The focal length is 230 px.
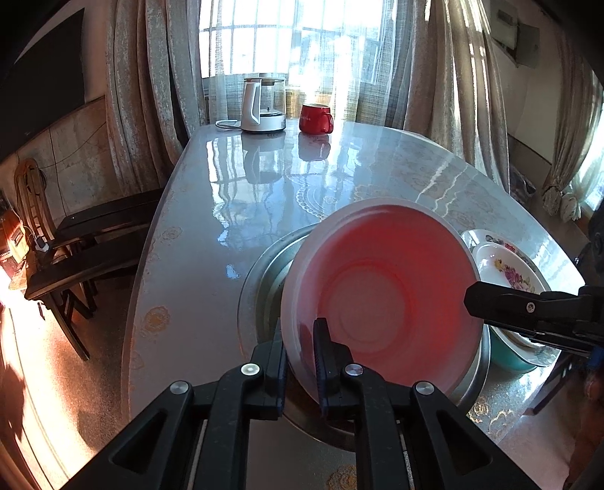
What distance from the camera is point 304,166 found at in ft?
1.354

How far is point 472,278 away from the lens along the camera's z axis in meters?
0.109

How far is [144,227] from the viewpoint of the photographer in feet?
2.764

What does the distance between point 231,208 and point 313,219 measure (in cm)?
11.3

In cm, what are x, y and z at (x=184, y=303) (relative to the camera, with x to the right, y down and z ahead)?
(-10.5, 3.7, 19.1)

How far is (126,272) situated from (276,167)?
1.294 metres

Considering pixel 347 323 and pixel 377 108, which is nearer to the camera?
pixel 347 323

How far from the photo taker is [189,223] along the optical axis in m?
0.272

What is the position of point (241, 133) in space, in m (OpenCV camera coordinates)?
(-0.166, -0.369, 0.570)

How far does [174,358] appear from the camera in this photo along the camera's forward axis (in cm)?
15.4

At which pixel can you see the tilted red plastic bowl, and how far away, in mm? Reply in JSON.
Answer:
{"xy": [381, 297], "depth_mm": 146}

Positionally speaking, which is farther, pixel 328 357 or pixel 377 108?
pixel 377 108

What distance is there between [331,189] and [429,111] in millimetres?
1092

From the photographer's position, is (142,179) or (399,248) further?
(142,179)

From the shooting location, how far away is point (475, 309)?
94mm

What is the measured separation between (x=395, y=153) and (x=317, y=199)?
1.257 ft

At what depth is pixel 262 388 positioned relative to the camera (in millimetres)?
70

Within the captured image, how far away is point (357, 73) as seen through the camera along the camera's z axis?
856mm
